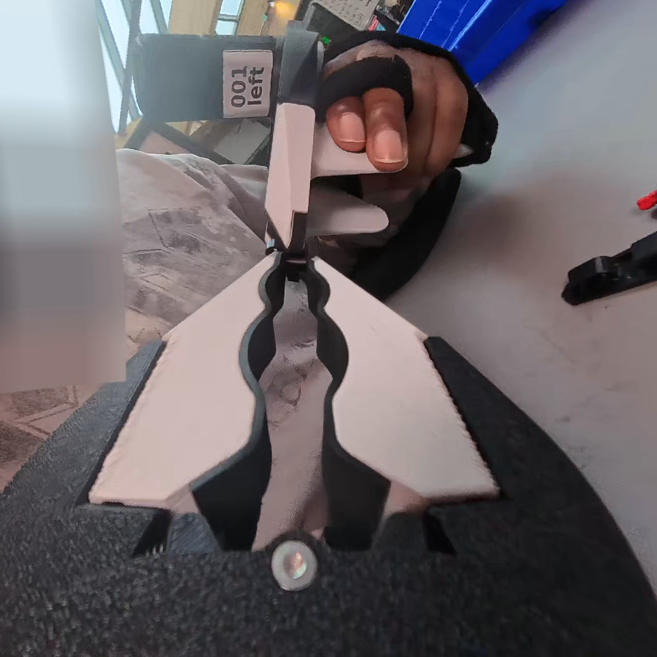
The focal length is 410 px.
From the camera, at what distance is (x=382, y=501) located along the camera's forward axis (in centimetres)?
7.0

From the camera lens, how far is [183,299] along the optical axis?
0.967ft

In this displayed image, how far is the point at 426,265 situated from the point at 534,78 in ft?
0.52

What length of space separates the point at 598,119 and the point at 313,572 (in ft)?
0.79

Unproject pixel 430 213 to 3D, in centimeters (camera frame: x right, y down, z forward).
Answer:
(8.1, -9.4, 33.5)

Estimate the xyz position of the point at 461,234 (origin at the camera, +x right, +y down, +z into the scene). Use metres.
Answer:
(0.089, -0.065, 0.284)

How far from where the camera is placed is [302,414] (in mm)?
284

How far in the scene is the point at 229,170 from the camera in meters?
0.45

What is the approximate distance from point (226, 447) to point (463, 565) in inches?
1.53

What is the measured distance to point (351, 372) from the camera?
8.8 cm

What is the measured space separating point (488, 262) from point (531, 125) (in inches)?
4.48

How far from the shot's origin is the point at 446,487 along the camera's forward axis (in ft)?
0.22

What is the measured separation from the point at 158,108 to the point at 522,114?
0.807 feet

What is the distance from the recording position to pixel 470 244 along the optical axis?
265 millimetres

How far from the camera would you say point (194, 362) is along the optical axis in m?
0.09

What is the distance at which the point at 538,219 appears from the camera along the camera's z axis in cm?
20.8

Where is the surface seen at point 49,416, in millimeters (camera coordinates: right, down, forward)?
(-152, 47, 217)
